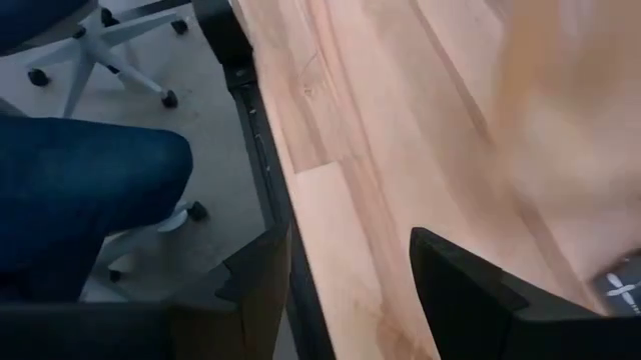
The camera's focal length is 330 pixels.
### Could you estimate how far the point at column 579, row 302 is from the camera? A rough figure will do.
Around 0.18 m.

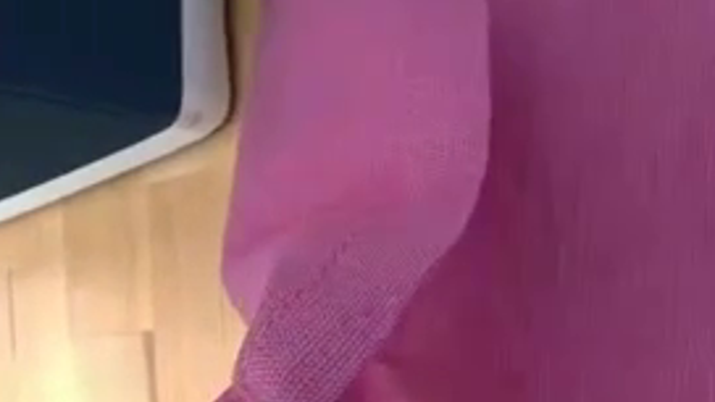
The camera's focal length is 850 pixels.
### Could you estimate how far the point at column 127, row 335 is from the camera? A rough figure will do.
Around 0.27 m.

